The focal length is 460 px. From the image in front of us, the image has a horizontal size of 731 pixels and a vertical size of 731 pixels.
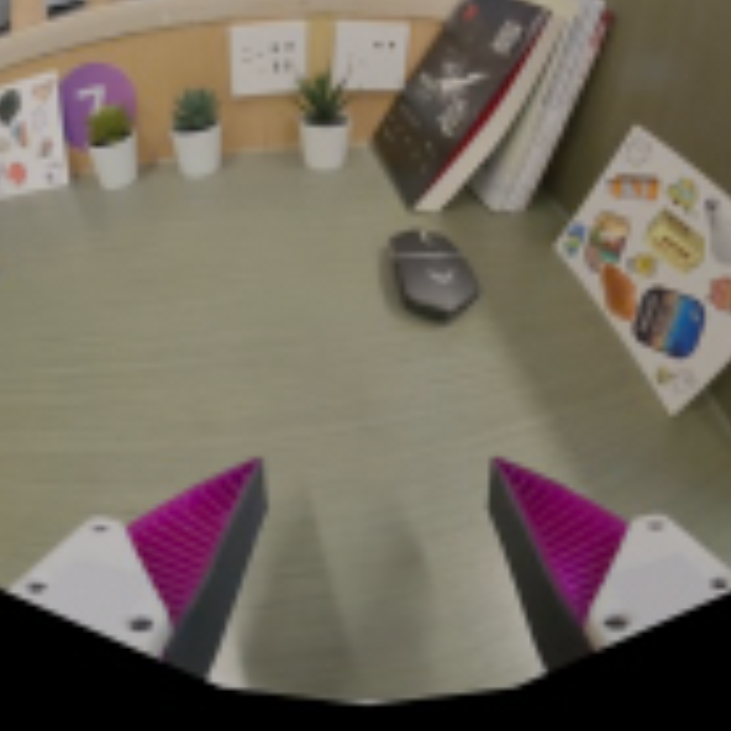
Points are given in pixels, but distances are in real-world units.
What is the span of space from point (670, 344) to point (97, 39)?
0.647m

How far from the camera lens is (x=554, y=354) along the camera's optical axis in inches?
12.95

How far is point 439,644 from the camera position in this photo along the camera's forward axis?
0.200 m

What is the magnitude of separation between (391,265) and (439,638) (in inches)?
11.49

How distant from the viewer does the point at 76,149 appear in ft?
1.465

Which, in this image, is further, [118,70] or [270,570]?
[118,70]

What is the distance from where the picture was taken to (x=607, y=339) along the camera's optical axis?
0.341 m

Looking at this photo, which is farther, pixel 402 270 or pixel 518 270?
pixel 518 270

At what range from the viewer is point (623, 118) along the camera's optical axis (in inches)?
13.21

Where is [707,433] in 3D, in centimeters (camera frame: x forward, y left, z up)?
(28.0, -26.1, -6.6)

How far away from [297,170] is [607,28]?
0.374 metres

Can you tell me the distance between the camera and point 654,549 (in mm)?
87

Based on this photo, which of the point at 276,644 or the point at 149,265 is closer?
the point at 276,644

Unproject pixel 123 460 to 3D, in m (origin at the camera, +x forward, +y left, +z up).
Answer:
(0.254, 0.148, -0.064)

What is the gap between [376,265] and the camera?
38.5 centimetres

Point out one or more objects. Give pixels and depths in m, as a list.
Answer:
- table [228,386]: 0.297 m
- mouse [433,276]: 0.337 m

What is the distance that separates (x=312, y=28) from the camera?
16.15 inches

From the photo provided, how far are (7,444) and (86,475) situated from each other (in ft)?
0.253
